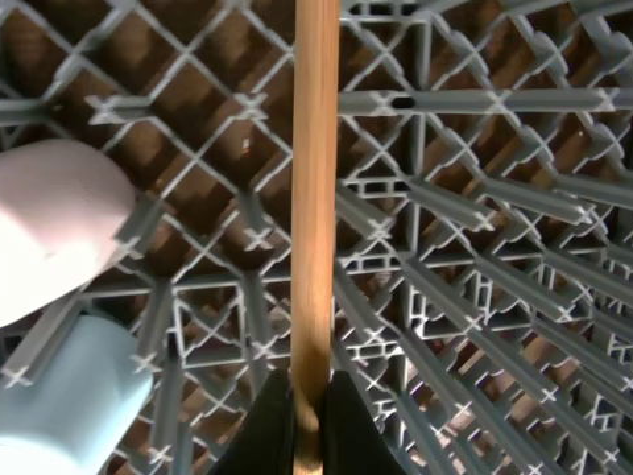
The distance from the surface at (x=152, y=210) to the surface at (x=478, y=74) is 20.3 cm.
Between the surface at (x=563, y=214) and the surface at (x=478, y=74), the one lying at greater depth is the surface at (x=478, y=74).
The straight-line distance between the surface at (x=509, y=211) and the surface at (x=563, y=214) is 7.3 cm.
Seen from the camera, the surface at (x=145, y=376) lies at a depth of 25.4 cm.
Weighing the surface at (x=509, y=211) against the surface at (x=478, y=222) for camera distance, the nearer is the surface at (x=478, y=222).
